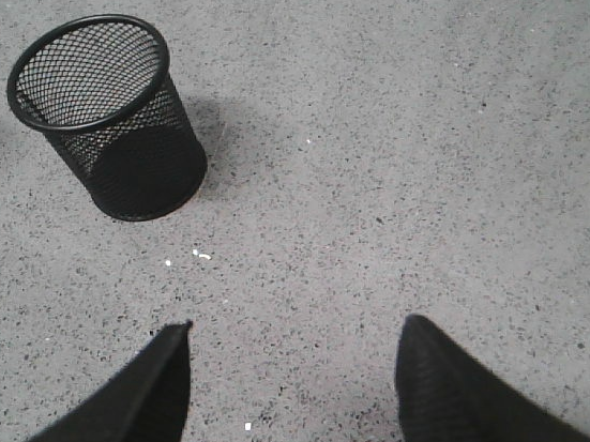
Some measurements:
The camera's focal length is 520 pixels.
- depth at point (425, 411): 9.6 centimeters
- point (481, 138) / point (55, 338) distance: 29.6 centimeters
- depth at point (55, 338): 31.0 centimeters
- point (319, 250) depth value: 32.2 centimeters
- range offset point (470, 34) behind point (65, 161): 10.1 centimeters
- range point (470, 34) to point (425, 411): 37.3 centimeters
